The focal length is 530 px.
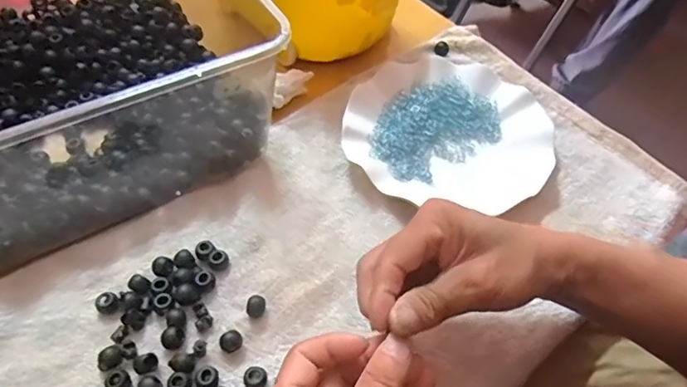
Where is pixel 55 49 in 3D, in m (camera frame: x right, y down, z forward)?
(-0.272, -0.136, 0.499)

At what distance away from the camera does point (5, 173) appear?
0.43 m

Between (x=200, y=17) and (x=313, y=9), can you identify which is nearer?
(x=313, y=9)

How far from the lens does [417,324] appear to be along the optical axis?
0.977ft

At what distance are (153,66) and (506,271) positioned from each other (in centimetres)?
37.6

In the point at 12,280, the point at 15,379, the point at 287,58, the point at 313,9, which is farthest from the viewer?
the point at 287,58

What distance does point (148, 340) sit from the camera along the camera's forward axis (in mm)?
369

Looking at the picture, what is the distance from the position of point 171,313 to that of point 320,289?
0.11 meters

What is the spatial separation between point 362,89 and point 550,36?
1.14 m

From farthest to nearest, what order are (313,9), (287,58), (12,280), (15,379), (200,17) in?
(200,17)
(287,58)
(313,9)
(12,280)
(15,379)

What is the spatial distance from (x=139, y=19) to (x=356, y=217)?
0.978 ft

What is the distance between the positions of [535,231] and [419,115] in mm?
196

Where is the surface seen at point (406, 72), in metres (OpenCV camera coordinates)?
(0.062, -0.118, 0.519)

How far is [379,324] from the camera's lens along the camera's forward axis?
0.30 m

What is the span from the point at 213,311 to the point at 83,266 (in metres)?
0.11

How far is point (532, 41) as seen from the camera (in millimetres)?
1555

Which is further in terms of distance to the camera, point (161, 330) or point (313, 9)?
point (313, 9)

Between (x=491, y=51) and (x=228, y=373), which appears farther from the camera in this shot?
(x=491, y=51)

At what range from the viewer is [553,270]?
309mm

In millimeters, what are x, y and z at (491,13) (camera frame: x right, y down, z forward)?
(428, -520, 1530)

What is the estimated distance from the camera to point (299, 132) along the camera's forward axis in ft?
1.60

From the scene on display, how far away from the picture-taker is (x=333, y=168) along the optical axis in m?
0.47

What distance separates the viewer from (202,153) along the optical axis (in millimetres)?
427
